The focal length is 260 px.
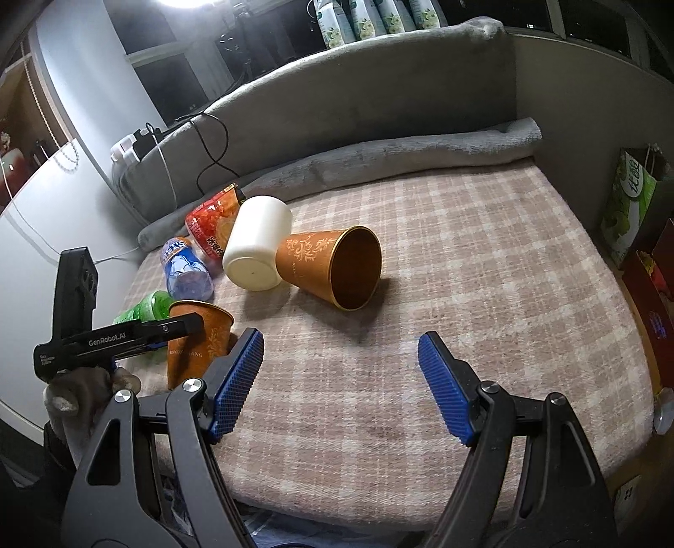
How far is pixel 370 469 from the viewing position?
0.453 ft

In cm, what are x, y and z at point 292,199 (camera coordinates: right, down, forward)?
(-7.4, -10.7, 40.2)

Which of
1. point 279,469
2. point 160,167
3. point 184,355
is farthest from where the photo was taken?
point 160,167

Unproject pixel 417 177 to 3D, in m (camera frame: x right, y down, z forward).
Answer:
(0.108, -0.122, 0.332)

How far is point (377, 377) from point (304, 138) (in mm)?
347

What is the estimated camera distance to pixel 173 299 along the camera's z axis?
0.282 metres

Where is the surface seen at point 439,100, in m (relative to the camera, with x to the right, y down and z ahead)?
(0.144, -0.235, 0.294)

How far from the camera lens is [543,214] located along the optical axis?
21.6 cm

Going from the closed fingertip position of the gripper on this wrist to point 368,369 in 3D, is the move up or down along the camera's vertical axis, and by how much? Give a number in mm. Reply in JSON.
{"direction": "down", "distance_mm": 44}

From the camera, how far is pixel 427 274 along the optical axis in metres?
0.231

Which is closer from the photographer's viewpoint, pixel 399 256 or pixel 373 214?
pixel 399 256

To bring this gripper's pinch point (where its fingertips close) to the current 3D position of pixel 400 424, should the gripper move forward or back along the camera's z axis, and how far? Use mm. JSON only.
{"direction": "forward", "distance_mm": 25}

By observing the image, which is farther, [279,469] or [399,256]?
[399,256]

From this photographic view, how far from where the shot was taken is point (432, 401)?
0.157 m

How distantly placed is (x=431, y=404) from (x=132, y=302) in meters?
0.549

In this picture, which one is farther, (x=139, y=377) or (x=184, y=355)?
(x=139, y=377)

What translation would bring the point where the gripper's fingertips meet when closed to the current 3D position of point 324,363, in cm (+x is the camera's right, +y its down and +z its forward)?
(-1.3, 4.5, 7.8)

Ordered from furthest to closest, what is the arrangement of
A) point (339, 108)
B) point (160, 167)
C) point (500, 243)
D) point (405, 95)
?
point (160, 167) > point (339, 108) > point (405, 95) > point (500, 243)

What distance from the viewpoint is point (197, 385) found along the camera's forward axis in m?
0.071

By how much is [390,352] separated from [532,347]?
11.5 centimetres

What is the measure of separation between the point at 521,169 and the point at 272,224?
12.97 inches

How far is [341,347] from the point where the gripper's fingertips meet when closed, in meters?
0.089

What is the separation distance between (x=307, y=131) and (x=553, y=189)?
357 millimetres

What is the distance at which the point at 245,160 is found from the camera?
0.403m

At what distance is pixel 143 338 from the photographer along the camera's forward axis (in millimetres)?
146

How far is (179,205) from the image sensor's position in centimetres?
49.1

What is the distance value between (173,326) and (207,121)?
345 mm
